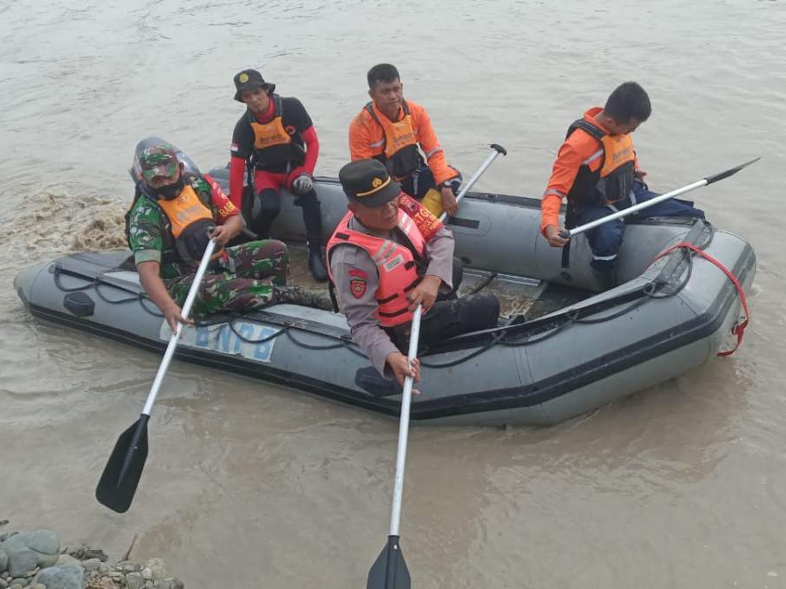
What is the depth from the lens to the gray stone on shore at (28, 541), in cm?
295.5
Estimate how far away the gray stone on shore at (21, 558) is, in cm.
279.1
